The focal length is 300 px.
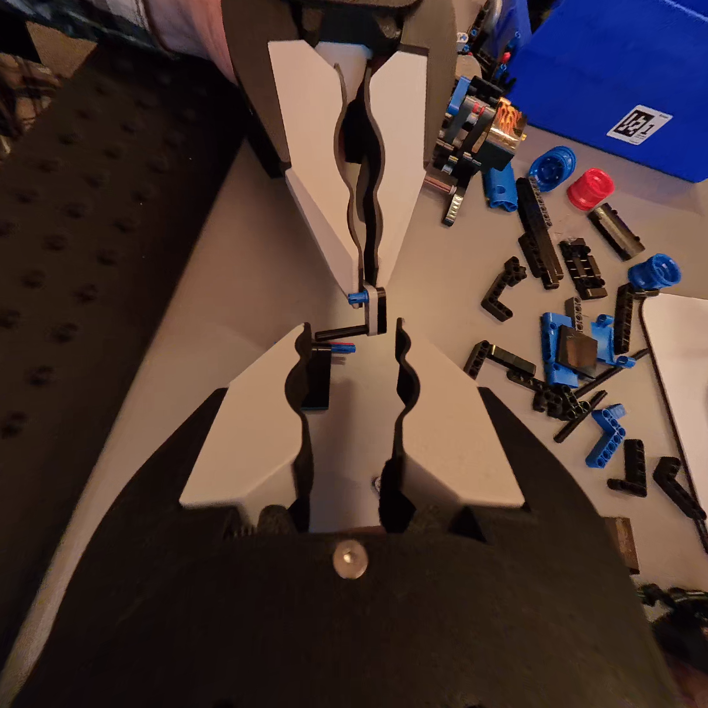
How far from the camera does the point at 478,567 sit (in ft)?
0.159

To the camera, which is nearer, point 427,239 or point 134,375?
point 134,375

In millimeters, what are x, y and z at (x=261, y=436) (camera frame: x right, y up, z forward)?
(-24, -21, 76)

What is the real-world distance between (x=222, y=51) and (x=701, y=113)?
1.350 feet

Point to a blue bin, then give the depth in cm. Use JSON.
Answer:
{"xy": [612, 77], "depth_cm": 25.5}

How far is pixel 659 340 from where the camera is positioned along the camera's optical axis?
9.95 inches

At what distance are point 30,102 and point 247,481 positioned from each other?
0.416m

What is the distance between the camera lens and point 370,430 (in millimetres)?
180

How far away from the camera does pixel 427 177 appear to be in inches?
9.33

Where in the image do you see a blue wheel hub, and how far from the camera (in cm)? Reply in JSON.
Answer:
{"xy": [551, 166], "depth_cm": 26.6}

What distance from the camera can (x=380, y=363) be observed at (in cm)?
19.4

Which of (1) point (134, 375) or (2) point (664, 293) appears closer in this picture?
(1) point (134, 375)

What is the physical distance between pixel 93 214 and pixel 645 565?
395 mm

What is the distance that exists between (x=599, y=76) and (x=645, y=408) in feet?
0.928

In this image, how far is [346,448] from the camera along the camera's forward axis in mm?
174

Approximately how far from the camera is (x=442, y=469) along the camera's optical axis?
0.068m

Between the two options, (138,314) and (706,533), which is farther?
(706,533)

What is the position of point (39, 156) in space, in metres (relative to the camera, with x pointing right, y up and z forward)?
(-0.170, 0.107, 0.161)

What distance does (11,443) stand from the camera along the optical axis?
0.407ft

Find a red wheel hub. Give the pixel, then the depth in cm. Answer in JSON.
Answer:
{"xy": [590, 188], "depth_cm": 26.9}
